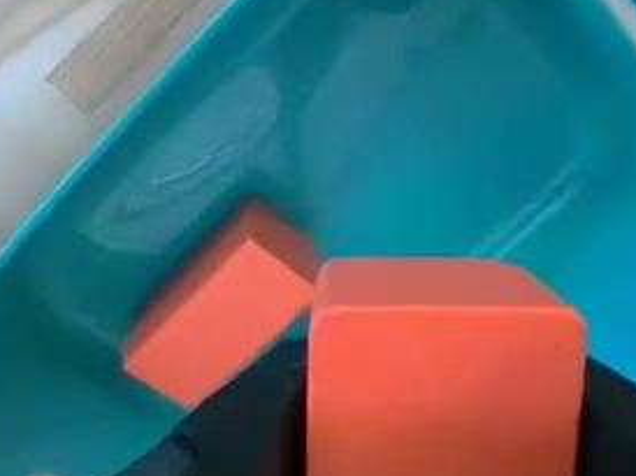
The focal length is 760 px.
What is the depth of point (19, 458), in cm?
21.3
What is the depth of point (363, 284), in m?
0.094
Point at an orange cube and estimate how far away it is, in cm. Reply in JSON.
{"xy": [446, 340], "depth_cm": 8.1}
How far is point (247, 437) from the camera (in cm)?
7.4
